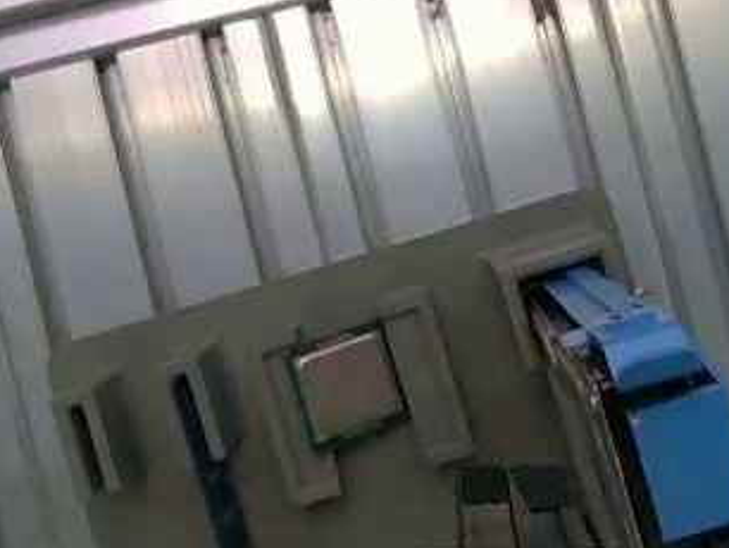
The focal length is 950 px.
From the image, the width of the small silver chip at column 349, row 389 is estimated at 1.3 inches.
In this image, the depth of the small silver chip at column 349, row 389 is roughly 12.7 inches.
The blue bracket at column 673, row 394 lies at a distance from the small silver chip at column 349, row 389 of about 6.4 inches.
